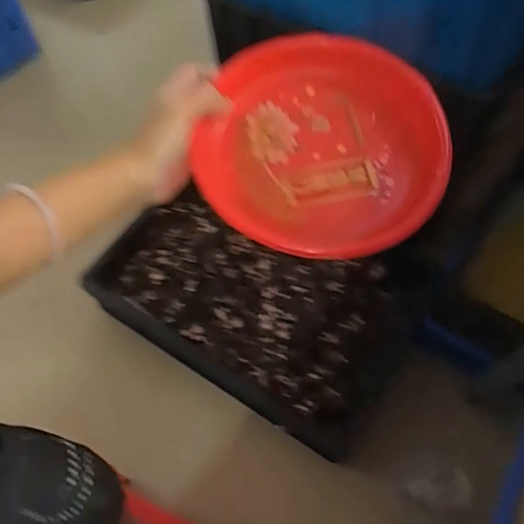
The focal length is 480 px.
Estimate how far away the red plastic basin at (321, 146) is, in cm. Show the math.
Edges: (189, 146), (452, 146)
True size ≈ 21.0 cm
Size in the image = 452 - 189 = 263 px
Depth = focal length × true size / size in the image = 480 × 21.0 / 263 = 38.3 cm
